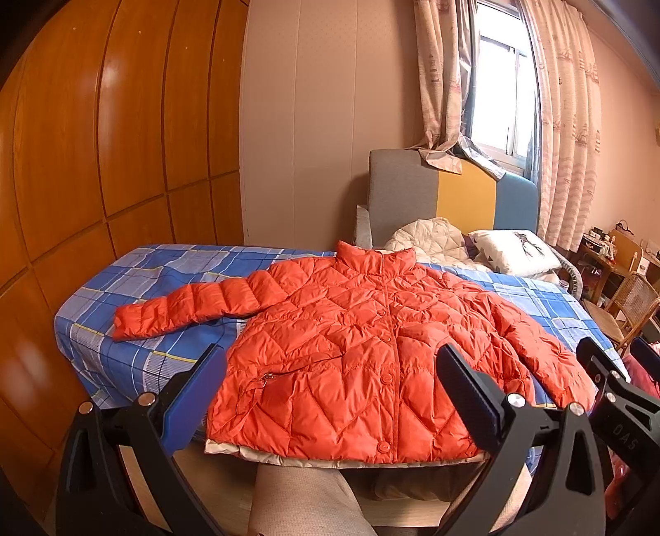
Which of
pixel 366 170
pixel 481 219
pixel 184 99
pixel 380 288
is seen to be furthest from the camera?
pixel 366 170

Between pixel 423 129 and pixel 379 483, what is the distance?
1757mm

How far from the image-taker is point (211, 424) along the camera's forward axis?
27.6cm

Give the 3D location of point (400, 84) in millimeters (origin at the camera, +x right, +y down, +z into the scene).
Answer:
(446, -1183, 1213)

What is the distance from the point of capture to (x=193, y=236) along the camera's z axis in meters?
1.306

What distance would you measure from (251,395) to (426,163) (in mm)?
1340

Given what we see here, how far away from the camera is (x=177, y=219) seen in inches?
45.00

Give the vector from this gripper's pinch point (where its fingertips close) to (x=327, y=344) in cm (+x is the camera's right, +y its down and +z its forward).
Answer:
(-0.2, 8.1, 28.5)

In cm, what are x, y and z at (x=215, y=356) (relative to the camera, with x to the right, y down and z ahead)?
(-4.9, 3.6, 9.9)

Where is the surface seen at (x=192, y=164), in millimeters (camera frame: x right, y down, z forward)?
(-747, -606, 1159)

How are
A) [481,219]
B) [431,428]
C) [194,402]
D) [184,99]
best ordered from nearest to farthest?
[194,402]
[431,428]
[184,99]
[481,219]

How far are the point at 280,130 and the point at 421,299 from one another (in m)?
1.525

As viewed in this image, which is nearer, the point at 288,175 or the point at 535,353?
the point at 535,353

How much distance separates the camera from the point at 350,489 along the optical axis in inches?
11.03

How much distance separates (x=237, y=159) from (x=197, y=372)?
6.092ft

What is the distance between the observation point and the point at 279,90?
4.480 ft

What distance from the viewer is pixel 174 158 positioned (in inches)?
39.66

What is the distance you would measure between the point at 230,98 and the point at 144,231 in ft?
3.485

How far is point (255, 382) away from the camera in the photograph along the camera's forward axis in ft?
1.130

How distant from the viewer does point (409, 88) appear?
121.5 centimetres

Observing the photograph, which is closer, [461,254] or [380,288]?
[380,288]

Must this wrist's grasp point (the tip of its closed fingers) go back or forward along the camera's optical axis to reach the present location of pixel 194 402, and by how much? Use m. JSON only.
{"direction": "back", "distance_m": 0.053}

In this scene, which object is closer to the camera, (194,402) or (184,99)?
(194,402)

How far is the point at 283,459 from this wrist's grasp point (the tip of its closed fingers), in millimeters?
271

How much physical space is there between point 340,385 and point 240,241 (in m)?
1.773

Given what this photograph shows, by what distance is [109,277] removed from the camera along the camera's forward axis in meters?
0.632

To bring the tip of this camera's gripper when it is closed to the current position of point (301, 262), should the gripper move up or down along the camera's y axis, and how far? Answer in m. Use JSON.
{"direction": "up", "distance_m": 0.068}
